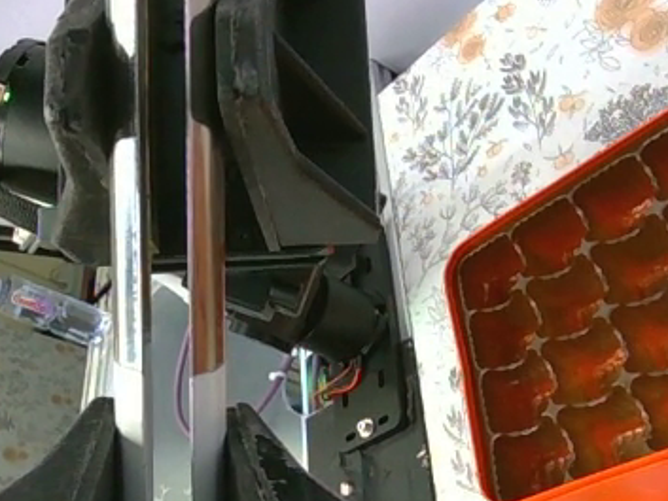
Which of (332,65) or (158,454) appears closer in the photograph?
(158,454)

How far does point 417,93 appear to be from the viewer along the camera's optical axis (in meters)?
0.772

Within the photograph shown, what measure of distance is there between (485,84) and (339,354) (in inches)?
9.83

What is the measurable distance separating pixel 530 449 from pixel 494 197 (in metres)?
0.224

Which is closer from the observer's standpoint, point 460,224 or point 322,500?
point 322,500

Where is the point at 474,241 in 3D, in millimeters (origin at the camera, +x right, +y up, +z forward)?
(87, 5, 555)

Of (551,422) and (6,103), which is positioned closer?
(6,103)

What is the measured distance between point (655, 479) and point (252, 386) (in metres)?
0.429

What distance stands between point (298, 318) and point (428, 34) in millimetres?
369

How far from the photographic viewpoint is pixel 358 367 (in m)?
0.664

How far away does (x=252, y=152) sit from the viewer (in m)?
0.137

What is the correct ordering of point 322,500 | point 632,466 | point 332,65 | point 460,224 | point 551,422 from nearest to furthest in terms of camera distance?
point 322,500
point 332,65
point 632,466
point 551,422
point 460,224

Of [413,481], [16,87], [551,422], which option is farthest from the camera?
[413,481]

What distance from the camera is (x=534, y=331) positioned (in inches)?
19.94

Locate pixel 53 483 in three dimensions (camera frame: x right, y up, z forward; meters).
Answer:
(-0.034, -0.028, 0.093)

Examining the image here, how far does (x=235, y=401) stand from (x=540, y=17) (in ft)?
1.395

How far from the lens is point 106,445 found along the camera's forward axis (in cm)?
11.0

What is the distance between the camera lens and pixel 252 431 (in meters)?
0.118

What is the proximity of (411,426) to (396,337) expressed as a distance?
0.248 feet

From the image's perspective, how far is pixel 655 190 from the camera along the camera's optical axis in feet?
1.596

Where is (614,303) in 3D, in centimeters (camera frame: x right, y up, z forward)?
(14.8, -3.0, 47.6)

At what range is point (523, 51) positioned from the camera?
685 millimetres

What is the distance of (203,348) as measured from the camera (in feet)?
0.390
